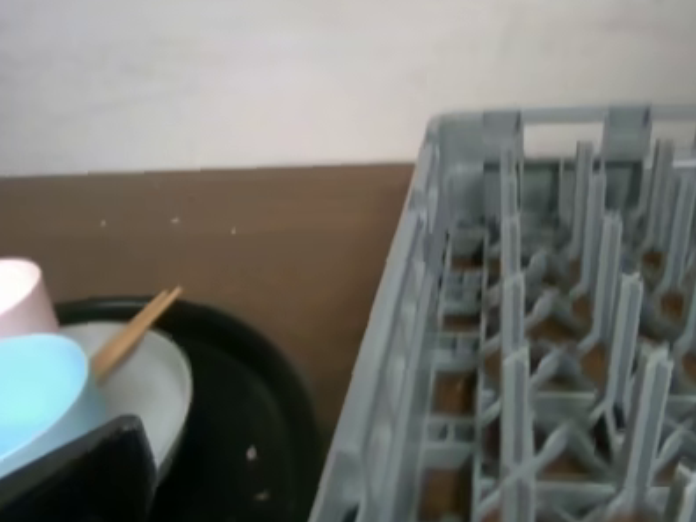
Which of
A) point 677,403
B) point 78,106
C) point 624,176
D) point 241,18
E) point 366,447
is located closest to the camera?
point 366,447

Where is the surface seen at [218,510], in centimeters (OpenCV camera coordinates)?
(-6.1, 12.1, 29.0)

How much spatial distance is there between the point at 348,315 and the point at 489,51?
1.026 feet

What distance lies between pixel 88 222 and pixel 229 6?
260mm

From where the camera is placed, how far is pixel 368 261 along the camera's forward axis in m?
0.470

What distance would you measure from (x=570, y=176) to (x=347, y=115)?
10.44 inches

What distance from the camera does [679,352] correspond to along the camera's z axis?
1.016 feet

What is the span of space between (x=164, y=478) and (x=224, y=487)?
34 millimetres

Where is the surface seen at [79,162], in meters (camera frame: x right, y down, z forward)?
(-0.319, -0.119, 0.725)

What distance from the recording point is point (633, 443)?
0.225 metres

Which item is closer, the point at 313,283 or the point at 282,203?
the point at 313,283

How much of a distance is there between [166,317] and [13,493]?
35.0 centimetres

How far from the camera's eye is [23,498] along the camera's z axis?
0.073 metres

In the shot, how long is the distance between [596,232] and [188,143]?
1.594ft

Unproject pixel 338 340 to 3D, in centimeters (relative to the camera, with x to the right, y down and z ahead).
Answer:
(-0.5, 5.3, 39.1)

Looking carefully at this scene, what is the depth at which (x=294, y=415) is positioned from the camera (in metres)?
0.324

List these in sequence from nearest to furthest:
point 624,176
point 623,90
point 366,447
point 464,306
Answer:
point 366,447 < point 464,306 < point 624,176 < point 623,90

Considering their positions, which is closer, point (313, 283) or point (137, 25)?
point (313, 283)

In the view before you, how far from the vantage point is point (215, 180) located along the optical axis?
0.660m

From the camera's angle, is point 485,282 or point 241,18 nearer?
point 485,282

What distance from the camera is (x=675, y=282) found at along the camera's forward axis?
0.352m

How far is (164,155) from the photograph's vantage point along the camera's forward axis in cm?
69.4

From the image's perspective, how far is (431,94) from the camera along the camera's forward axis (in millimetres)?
582
